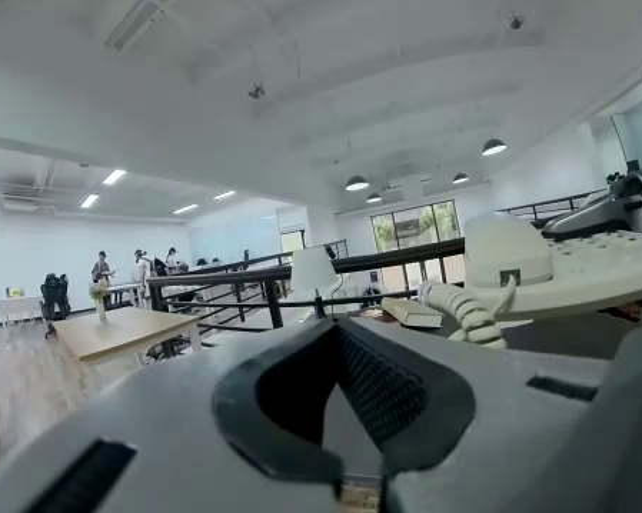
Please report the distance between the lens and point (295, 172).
194.0 inches.
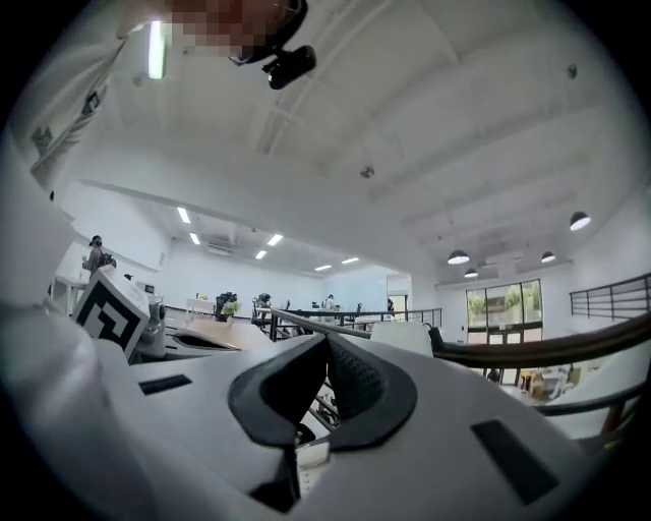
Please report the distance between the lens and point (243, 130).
69.4 inches.
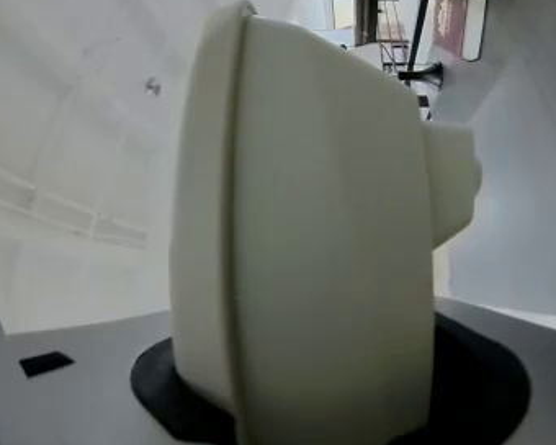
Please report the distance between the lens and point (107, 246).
98.5 inches.
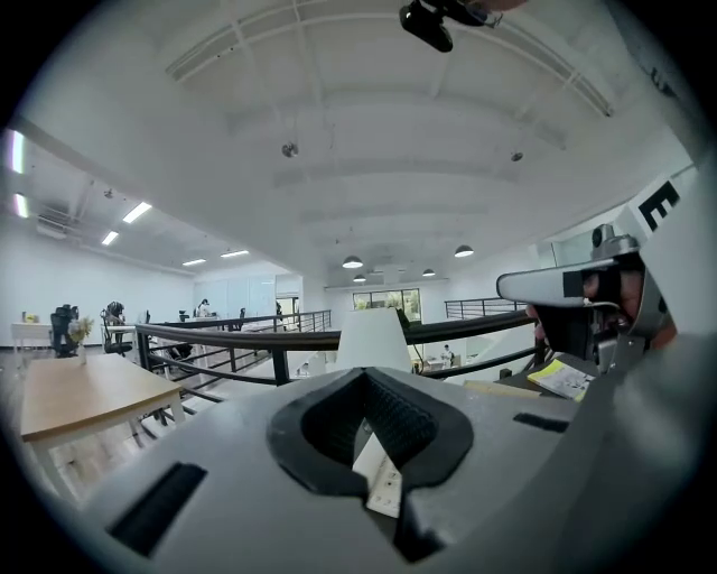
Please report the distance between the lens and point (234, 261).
198.5 inches.
